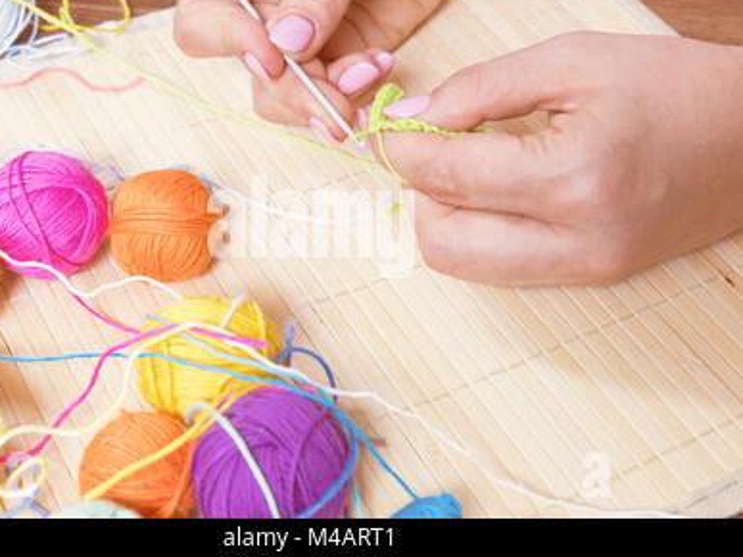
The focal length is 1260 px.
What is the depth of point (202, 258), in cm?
47.0
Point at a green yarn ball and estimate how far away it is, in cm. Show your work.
Location: (95, 511)
Edge pixels: (50, 515), (137, 513)
Apparent span = √((137 - 50)² + (515 - 513)²) = 87 px
Real span ≈ 2.7 cm
Depth = focal length × real span / apparent span = 1260 × 2.7 / 87 = 39.1 cm
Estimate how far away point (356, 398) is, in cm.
44.8
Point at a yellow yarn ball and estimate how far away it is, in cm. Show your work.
Location: (198, 381)
Edge pixels: (143, 394), (262, 312)
Apparent span = √((262 - 143)² + (394 - 312)²) = 145 px
Real span ≈ 5.0 cm
Depth = focal length × real span / apparent span = 1260 × 5.0 / 145 = 43.4 cm
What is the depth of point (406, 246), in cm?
49.2
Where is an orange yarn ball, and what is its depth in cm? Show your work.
Location: (148, 481)
Edge pixels: (98, 433), (192, 506)
Apparent span = √((192 - 98)² + (506 - 433)²) = 119 px
Real span ≈ 3.9 cm
Depth = focal length × real span / apparent span = 1260 × 3.9 / 119 = 41.3 cm
